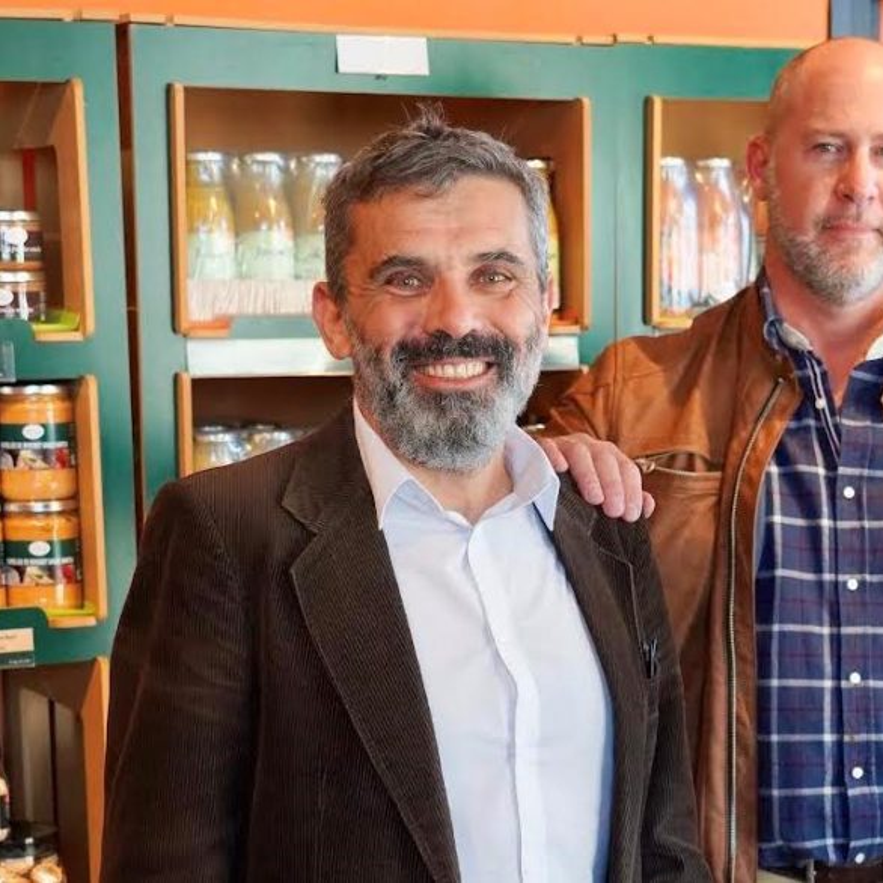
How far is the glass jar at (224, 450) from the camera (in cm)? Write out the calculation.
Opposite edges: (192, 447), (248, 448)
Physical size ≈ 9.2 cm
Size in the image = √((248 - 192)² + (448 - 447)²) = 56 px
Focal length ≈ 1580 px
Distance = focal length · physical size / size in the image = 1580 · 9.2 / 56 = 259.6 cm
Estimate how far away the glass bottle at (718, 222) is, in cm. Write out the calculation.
Opposite edges: (720, 157), (726, 300)
Physical size ≈ 25.8 cm
Size in the image = √((726 - 720)² + (300 - 157)²) = 143 px
Distance = focal length · physical size / size in the image = 1580 · 25.8 / 143 = 285.1 cm
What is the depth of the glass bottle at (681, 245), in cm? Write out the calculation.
Opposite edges: (679, 157), (679, 313)
Physical size ≈ 27.7 cm
Size in the image = 313 - 157 = 156 px
Distance = focal length · physical size / size in the image = 1580 · 27.7 / 156 = 280.6 cm
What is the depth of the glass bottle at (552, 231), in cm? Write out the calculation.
Opposite edges: (534, 157), (559, 309)
Physical size ≈ 26.2 cm
Size in the image = √((559 - 534)² + (309 - 157)²) = 154 px
Distance = focal length · physical size / size in the image = 1580 · 26.2 / 154 = 268.8 cm
